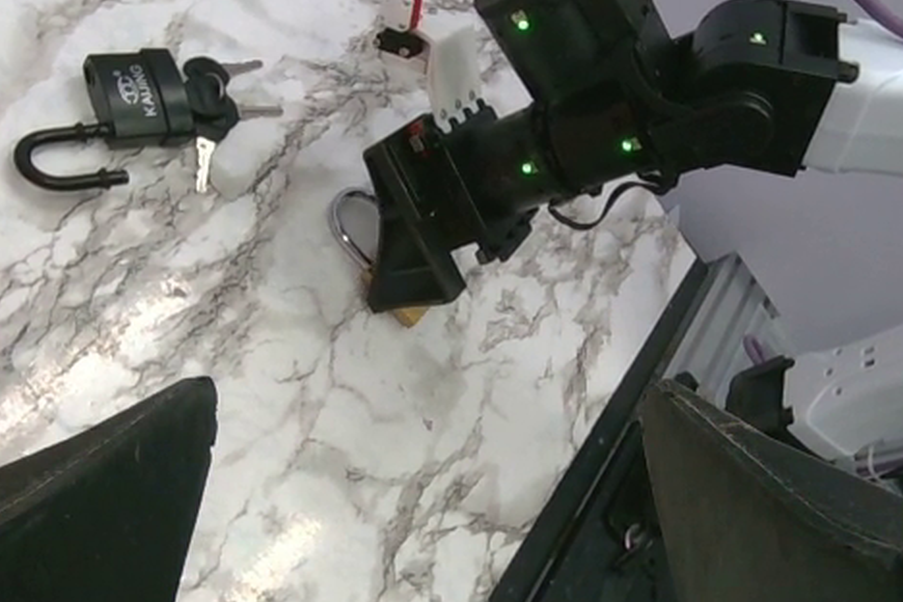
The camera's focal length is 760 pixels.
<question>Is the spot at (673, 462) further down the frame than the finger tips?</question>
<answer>yes</answer>
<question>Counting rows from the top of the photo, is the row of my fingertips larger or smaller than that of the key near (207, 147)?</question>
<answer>larger</answer>
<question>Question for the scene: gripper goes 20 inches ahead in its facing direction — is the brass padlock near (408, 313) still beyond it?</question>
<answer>no</answer>
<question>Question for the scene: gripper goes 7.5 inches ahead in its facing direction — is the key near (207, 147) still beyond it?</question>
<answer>yes</answer>
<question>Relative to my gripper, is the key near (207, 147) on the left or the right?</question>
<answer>left</answer>
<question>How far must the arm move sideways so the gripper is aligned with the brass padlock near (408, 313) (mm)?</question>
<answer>left: 28 millimeters</answer>
